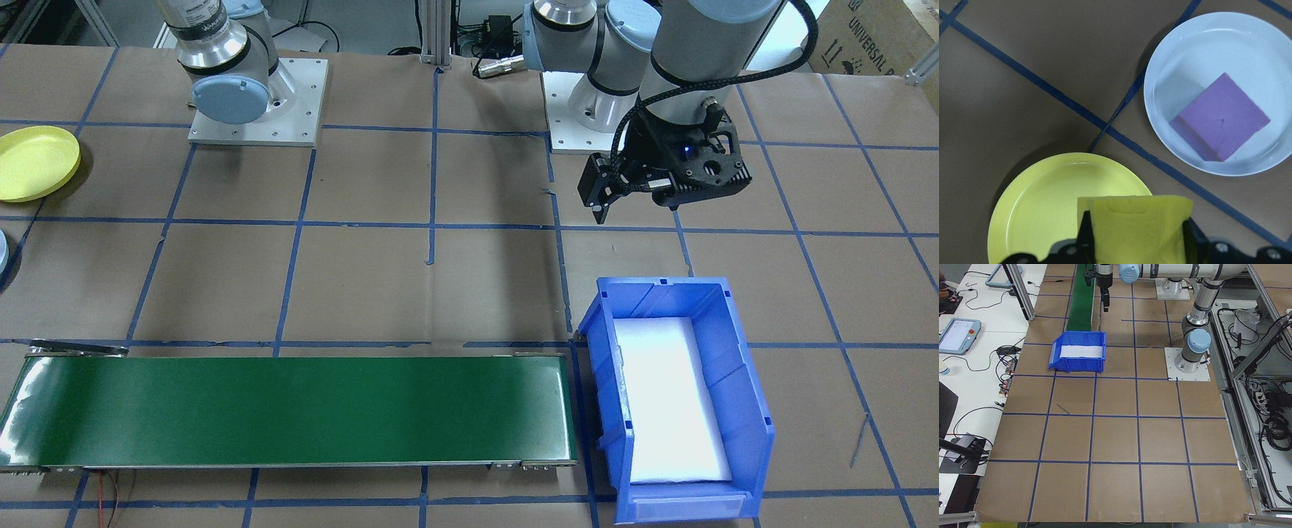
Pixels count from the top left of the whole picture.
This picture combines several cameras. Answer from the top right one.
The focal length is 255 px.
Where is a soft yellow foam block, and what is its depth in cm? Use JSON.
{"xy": [1135, 228], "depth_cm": 14.2}
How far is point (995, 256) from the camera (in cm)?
27.0
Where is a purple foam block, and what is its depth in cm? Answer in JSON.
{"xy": [1220, 117], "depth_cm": 22.8}
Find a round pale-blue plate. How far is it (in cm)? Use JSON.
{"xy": [1181, 60], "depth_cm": 29.8}
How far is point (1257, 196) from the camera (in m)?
0.283
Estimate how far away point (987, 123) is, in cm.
30.2
